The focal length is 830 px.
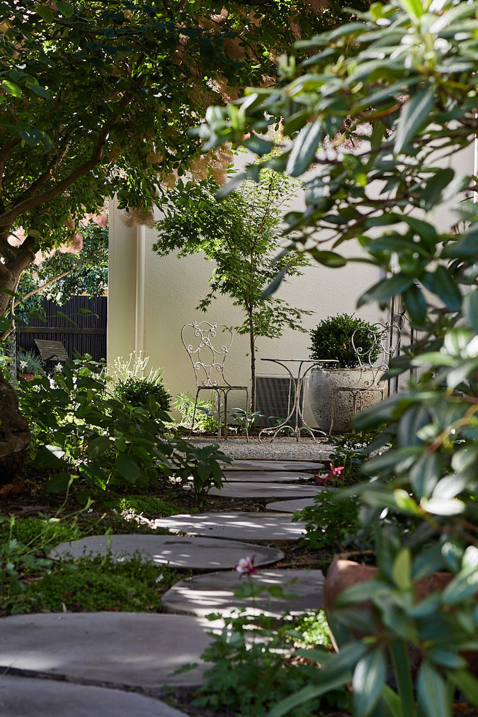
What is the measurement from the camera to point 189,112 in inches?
174

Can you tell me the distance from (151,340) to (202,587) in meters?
7.57

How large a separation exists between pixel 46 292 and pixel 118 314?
138 inches

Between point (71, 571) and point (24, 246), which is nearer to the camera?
point (71, 571)

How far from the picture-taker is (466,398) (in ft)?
3.19

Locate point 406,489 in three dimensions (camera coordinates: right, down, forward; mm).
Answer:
(353, 277, 1772)

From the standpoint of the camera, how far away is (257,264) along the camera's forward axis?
27.5 ft

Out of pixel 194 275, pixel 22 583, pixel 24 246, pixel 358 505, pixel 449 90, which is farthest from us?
pixel 194 275

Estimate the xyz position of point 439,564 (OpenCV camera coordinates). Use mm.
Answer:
(219, 226, 917)

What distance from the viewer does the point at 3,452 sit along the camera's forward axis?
3097 mm

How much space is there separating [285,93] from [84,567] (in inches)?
62.2

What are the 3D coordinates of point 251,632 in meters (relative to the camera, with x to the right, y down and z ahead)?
(0.02, 0.53, 1.59)

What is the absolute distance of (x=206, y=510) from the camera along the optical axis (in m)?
3.57

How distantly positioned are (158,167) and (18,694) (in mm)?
3547

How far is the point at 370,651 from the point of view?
0.86 meters

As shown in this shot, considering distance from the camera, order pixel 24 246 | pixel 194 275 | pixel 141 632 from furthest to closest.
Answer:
1. pixel 194 275
2. pixel 24 246
3. pixel 141 632

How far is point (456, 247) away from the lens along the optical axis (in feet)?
3.46

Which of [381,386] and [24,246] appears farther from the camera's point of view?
[381,386]

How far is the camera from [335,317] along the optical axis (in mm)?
8631

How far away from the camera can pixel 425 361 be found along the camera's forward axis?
3.16 feet

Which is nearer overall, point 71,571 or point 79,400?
point 71,571

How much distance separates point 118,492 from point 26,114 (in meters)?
1.77

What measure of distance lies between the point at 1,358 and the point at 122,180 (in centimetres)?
144
